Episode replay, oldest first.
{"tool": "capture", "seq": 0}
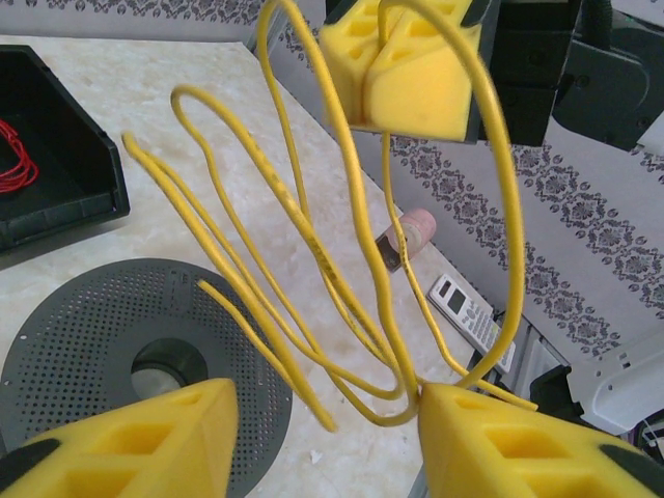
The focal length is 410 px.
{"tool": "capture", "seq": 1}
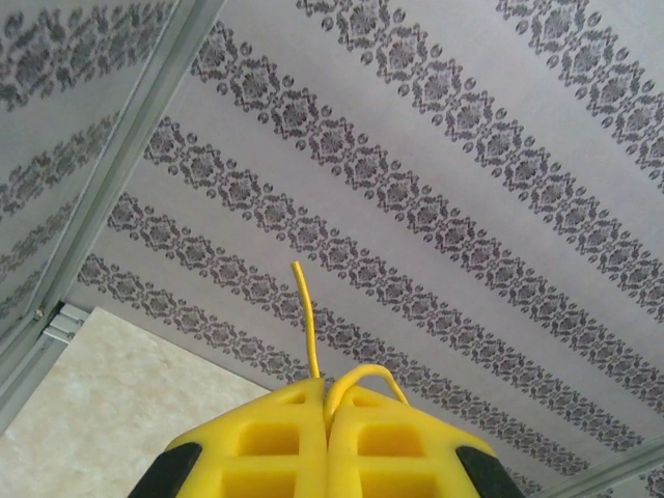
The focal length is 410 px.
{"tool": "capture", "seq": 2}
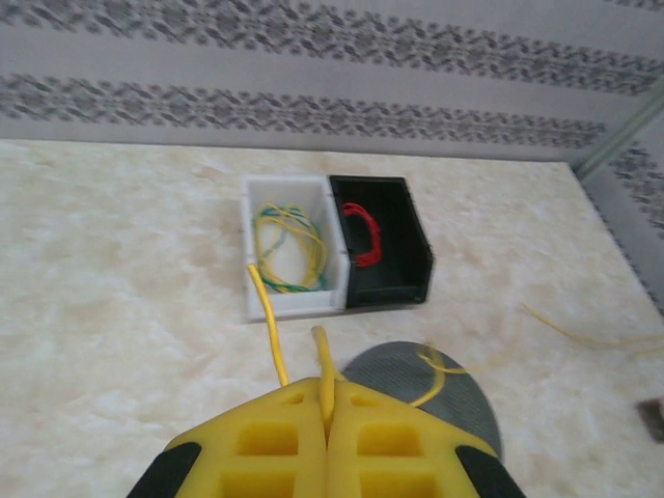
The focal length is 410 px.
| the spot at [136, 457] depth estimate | 408 millimetres |
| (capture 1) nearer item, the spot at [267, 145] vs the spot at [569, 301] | the spot at [267, 145] |
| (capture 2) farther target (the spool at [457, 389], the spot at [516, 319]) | the spot at [516, 319] |
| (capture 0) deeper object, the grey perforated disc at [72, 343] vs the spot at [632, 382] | the spot at [632, 382] |
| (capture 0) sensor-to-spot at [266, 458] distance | 295 millimetres |
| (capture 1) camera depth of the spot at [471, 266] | 656 millimetres |
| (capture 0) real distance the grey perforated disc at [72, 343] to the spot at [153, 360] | 73 millimetres |
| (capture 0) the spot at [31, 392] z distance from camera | 243 millimetres |
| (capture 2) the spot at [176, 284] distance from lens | 514 millimetres |
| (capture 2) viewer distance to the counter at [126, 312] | 480 millimetres |
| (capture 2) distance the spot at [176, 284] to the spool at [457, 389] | 359 millimetres |
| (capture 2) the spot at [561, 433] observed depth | 537 millimetres |
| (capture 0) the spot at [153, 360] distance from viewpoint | 332 millimetres |
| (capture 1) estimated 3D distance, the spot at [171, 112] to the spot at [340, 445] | 536 millimetres |
